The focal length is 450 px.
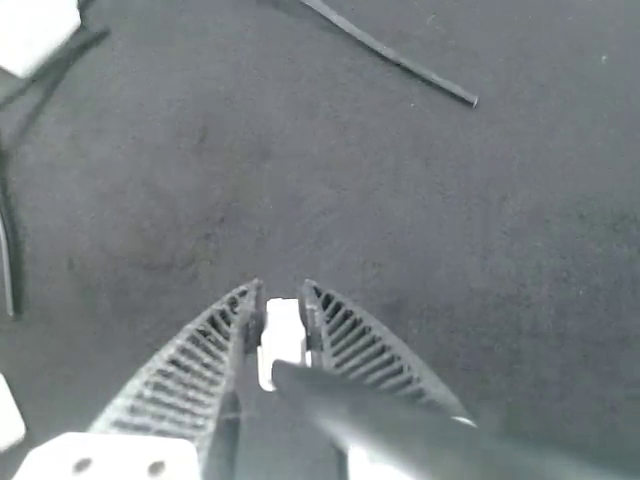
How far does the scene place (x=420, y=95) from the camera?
0.795 feet

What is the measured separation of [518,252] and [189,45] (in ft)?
0.662

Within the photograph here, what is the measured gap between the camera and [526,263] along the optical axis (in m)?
0.210

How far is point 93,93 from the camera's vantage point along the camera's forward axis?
23.7cm

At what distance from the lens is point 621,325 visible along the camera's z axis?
7.89 inches

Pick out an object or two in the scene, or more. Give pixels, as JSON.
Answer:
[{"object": "cable", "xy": [400, 60]}]

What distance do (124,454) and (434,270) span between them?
16.1 cm

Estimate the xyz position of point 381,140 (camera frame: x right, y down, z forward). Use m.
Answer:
(0.034, -0.047, 0.232)

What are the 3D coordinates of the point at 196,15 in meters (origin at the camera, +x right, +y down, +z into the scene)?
(-0.067, -0.123, 0.258)

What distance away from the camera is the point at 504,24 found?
262 mm

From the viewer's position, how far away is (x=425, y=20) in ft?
0.859

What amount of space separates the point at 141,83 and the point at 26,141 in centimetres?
6.3

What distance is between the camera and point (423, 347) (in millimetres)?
195

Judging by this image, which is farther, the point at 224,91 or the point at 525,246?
the point at 224,91

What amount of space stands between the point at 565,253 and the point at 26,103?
27.6 cm

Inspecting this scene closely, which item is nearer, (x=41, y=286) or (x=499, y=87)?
(x=41, y=286)

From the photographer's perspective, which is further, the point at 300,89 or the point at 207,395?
the point at 300,89

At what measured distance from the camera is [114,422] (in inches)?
3.18
